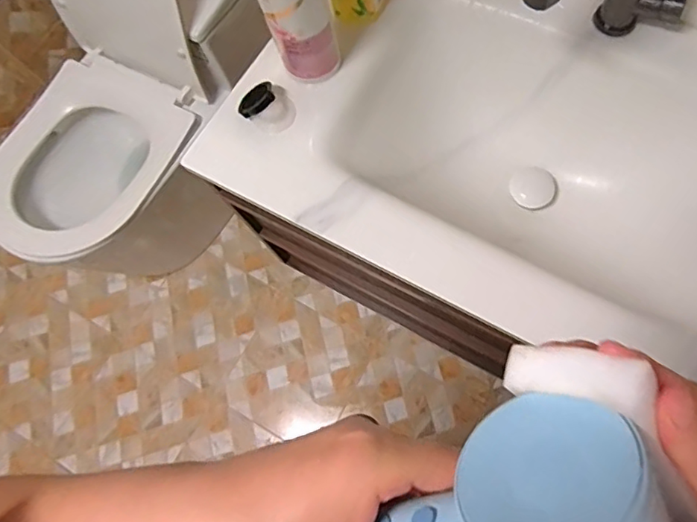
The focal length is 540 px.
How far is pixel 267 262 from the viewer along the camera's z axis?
5.083 ft

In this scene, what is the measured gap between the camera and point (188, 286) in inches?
61.29

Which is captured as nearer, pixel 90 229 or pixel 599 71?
pixel 599 71

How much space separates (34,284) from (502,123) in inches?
54.74

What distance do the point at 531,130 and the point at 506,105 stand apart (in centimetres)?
5.3

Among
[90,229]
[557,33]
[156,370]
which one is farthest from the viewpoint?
[156,370]

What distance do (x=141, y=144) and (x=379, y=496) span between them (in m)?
1.280

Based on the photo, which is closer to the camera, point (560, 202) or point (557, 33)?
point (557, 33)

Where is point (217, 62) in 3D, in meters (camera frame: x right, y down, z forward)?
(-0.274, -0.424, 1.145)

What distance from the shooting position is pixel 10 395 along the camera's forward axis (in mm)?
1525

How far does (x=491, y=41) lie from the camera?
708 millimetres

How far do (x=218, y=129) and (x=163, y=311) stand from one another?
0.956 metres

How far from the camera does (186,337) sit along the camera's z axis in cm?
152.9

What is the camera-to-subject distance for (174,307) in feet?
5.080

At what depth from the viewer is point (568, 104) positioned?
723 millimetres

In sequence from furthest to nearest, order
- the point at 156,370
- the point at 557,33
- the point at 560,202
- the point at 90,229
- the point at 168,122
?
1. the point at 156,370
2. the point at 168,122
3. the point at 90,229
4. the point at 560,202
5. the point at 557,33

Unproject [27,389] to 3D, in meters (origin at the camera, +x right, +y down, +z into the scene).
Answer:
(-0.799, 0.313, 1.533)

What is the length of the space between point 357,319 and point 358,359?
0.102 m

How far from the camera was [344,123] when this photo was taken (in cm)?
69.1

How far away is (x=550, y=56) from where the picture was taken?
701mm

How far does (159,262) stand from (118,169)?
0.315m

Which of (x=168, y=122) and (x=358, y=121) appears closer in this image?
(x=358, y=121)

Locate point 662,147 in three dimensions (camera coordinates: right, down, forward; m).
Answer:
(0.432, -0.155, 0.684)
